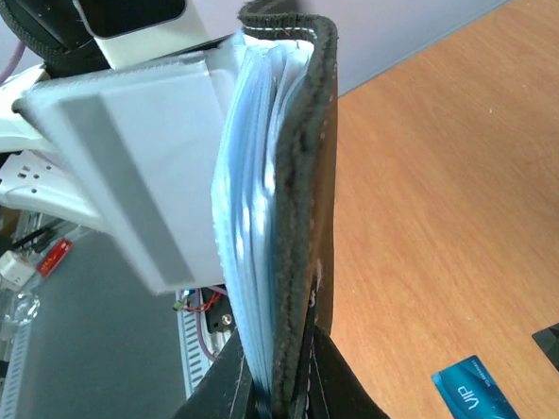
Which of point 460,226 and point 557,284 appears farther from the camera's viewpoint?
point 460,226

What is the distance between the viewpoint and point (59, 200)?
0.434 meters

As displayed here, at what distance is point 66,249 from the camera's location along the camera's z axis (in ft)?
2.617

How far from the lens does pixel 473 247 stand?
0.452 metres

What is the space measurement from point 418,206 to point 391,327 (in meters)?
0.173

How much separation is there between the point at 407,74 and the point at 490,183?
0.906 ft

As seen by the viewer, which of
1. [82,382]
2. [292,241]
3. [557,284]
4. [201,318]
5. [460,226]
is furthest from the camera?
[82,382]

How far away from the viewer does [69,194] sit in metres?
0.438

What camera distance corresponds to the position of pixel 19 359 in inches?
26.74

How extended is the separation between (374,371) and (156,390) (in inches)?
12.26

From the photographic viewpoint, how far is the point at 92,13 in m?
0.146

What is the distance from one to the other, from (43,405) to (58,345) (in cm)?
9.8

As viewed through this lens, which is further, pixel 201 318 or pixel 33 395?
pixel 33 395

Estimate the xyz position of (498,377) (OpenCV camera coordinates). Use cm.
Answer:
(22.2, 17.0, 37.2)

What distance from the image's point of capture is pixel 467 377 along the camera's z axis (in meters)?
0.383

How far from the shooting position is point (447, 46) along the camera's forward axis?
25.96 inches

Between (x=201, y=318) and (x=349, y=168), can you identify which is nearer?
(x=201, y=318)

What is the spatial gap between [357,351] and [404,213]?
19.7 cm

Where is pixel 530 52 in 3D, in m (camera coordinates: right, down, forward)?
(0.389, -0.244, 0.576)

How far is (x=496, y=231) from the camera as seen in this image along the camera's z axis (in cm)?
45.1

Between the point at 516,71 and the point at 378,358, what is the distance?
47.9 centimetres

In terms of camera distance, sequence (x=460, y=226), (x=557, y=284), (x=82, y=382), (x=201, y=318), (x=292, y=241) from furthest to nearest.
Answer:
(x=82, y=382) > (x=201, y=318) > (x=460, y=226) > (x=557, y=284) > (x=292, y=241)

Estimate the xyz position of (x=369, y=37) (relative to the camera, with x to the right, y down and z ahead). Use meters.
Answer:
(0.172, -0.328, 0.708)
